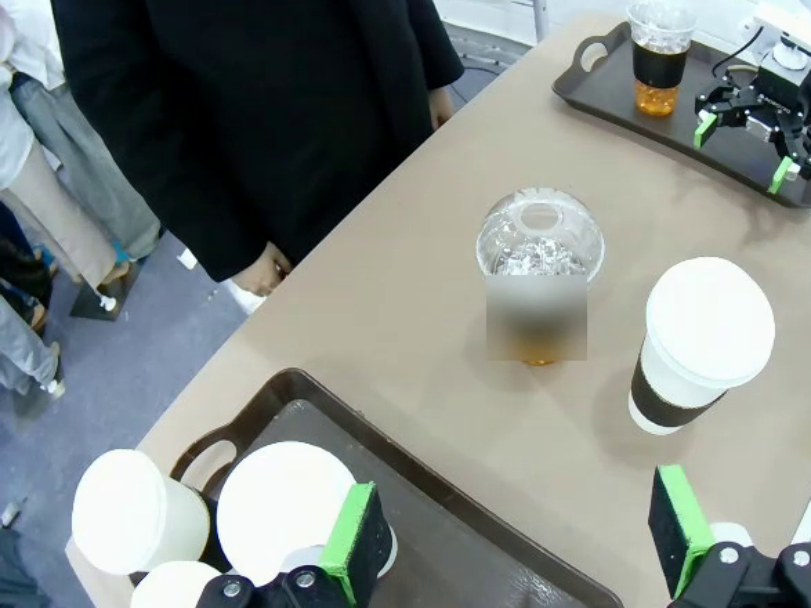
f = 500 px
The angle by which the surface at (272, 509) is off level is 9 degrees.
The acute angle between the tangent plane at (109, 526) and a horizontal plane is 7 degrees.
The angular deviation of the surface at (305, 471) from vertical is 61 degrees.
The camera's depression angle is 56 degrees.
